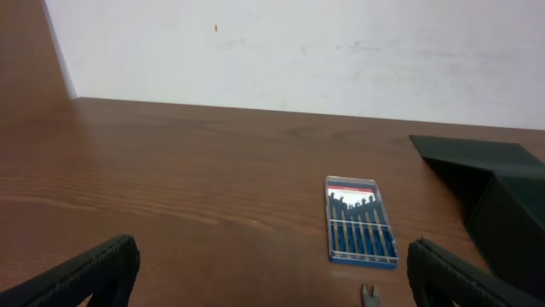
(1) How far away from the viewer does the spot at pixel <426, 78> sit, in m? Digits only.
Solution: 0.535
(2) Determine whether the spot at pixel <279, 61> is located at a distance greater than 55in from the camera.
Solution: No
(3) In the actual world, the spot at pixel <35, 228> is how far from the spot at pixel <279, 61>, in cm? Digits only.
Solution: 46.3
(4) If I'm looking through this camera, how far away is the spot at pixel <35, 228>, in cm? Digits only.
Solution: 31.7
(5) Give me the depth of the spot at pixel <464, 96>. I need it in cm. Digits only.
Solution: 54.5
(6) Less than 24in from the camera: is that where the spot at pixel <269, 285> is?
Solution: Yes
